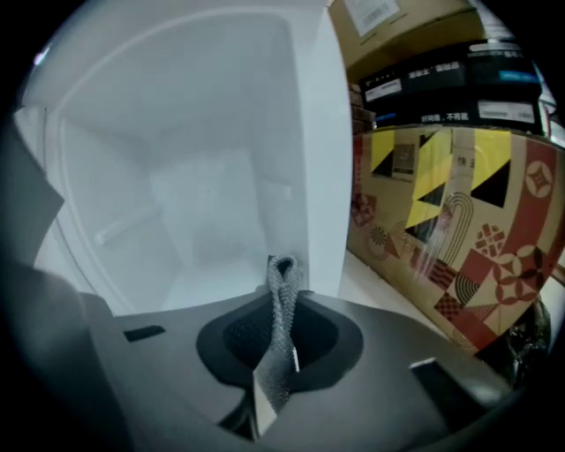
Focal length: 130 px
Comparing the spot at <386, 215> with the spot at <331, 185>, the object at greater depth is the spot at <386, 215>.
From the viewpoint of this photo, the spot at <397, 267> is 20 centimetres away.
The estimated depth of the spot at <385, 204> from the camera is 22 centimetres.
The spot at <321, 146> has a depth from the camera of 8 centimetres.
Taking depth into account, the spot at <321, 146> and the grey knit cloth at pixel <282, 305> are 12 centimetres apart.
